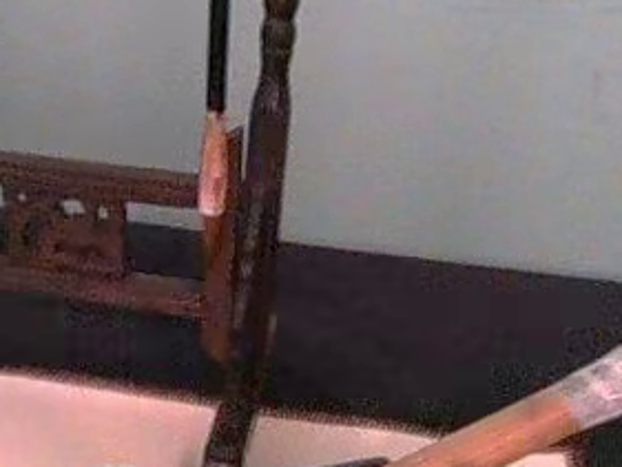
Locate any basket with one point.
The camera can't see the basket from here.

